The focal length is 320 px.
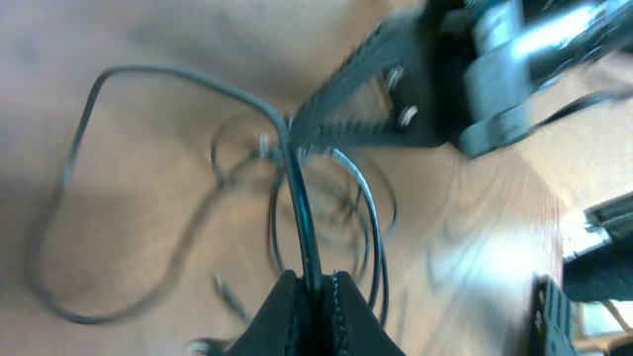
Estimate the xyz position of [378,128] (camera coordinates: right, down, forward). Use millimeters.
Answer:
(32, -27, 173)

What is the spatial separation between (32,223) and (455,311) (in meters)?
0.455

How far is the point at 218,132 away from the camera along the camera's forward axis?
366mm

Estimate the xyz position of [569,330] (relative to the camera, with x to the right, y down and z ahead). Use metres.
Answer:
(0.370, 0.226, 0.470)

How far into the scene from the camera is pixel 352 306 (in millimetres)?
70

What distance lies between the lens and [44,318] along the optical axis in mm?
212

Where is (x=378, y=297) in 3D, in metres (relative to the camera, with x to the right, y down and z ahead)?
(0.068, 0.136, 0.366)

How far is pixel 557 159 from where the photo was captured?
0.788 meters

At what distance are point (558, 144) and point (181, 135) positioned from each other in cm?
84.7

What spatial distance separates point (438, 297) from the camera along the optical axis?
0.416m

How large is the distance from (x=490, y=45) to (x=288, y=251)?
0.867 feet

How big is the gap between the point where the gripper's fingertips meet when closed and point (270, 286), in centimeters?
22.7

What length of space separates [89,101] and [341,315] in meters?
0.341

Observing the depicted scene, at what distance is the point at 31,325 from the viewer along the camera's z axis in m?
0.208

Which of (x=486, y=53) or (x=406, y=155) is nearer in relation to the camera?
(x=486, y=53)

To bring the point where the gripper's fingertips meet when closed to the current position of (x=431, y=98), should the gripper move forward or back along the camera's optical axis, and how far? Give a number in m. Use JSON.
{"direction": "forward", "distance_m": 0.058}

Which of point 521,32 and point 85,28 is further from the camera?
point 85,28

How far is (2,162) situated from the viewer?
9.61 inches

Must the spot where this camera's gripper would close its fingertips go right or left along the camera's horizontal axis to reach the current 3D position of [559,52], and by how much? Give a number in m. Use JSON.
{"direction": "right", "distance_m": 0.111}

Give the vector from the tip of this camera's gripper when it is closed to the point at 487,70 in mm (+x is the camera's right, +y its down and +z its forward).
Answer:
(70, -78, 37)

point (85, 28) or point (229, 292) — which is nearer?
point (229, 292)

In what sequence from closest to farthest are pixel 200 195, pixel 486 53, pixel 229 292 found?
pixel 486 53 → pixel 229 292 → pixel 200 195

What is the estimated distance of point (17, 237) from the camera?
226 mm

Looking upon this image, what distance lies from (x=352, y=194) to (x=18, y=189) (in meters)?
0.333

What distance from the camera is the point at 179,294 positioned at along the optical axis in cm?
26.2

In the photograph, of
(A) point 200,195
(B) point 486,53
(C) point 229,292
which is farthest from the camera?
(A) point 200,195

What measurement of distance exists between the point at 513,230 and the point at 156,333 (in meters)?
0.621
